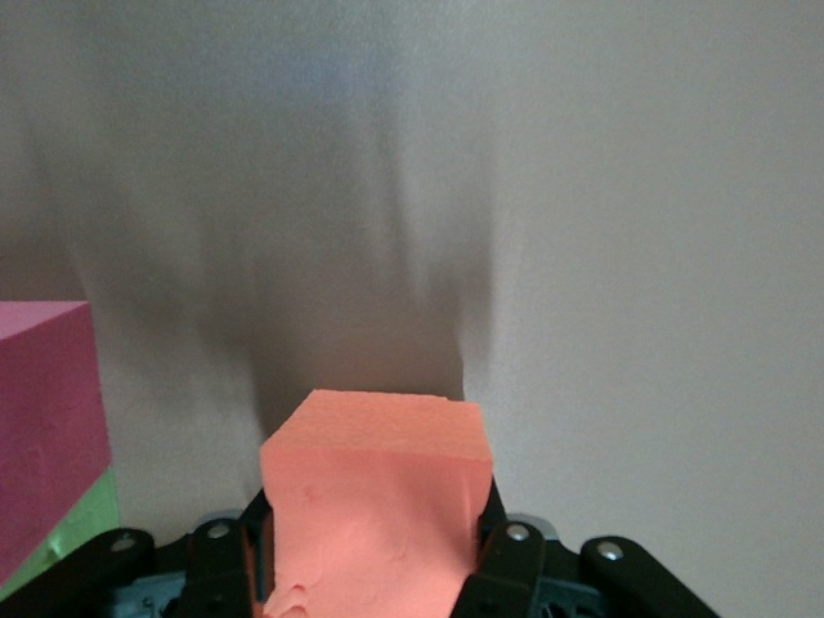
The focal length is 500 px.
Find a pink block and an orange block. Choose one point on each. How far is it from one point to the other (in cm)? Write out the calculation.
Pink block: pixel (44, 412), depth: about 13.8 cm
Orange block: pixel (377, 497), depth: about 12.9 cm
Offset in the image plane: about 9.6 cm
Depth offset = 13.8 - 12.9 = 0.9 cm
Distance = sqrt(offset in the image plane^2 + depth offset^2) = sqrt(9.6^2 + 0.9^2) = 9.6 cm
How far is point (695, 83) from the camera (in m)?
0.166
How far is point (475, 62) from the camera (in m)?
0.157
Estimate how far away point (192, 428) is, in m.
0.176
